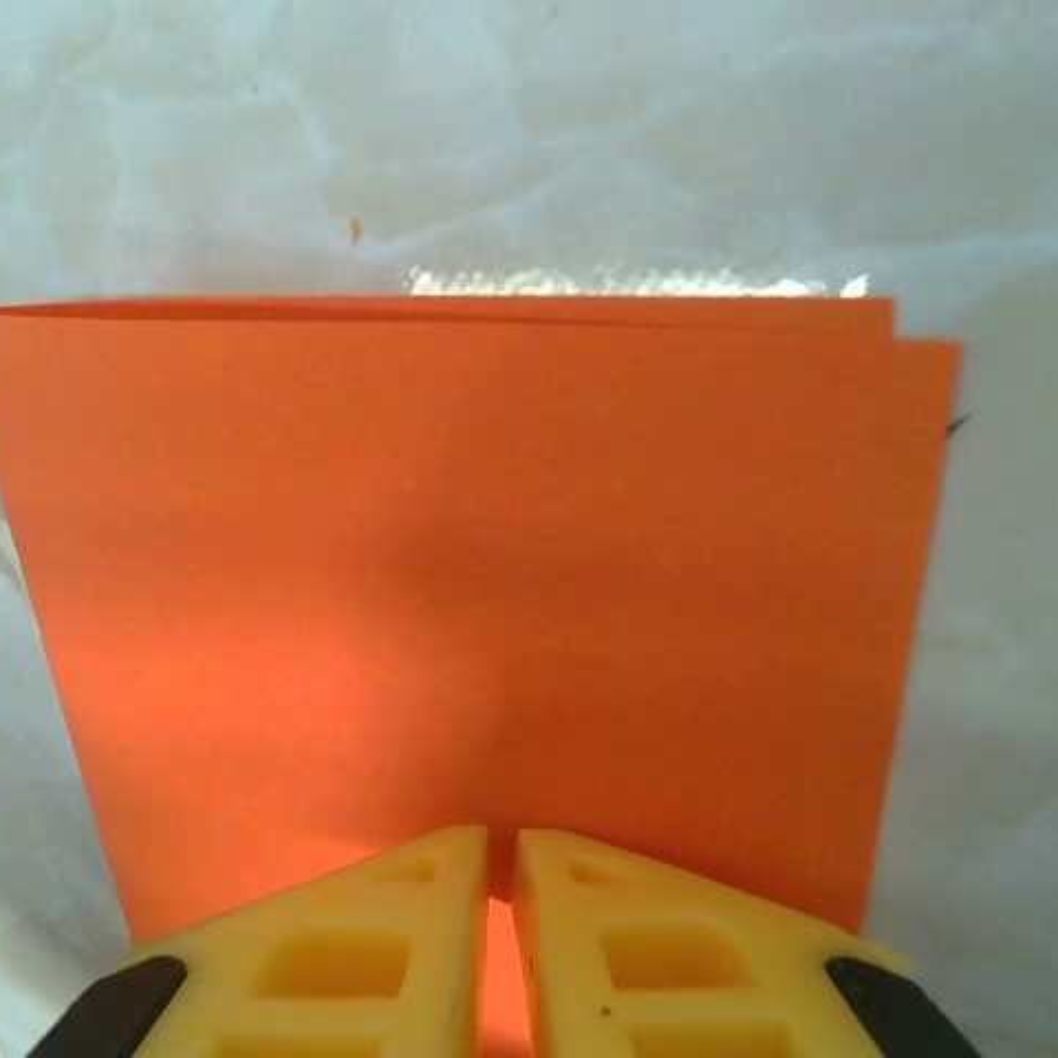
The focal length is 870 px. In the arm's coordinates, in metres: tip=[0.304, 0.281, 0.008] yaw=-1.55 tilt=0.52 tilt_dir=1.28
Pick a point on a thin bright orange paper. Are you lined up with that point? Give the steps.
Thin bright orange paper: pixel (389, 567)
Going straight down, the gripper lands at: (512, 864)
Error right in the picture ~ -0.011 m
Error up in the picture ~ 0.034 m
Picture right, in the arm's axes = (cos(yaw), sin(yaw)) = (cos(-1.55), sin(-1.55)) = (0.021, -1.000)
Picture up, in the arm's axes = (-sin(yaw), cos(yaw)) = (1.000, 0.021)
Move = error right * picture right + error up * picture up = -0.011 * (0.021, -1.000) + 0.034 * (1.000, 0.021) = (0.034, 0.012) m
Goal = tip + move = (0.304, 0.281) + (0.034, 0.012) = (0.338, 0.293) m
Length of the move = sqrt(0.034**2 + 0.012**2) = 0.036 m
Lined up (within 0.02 m)? 0.036 >= 0.02, so no
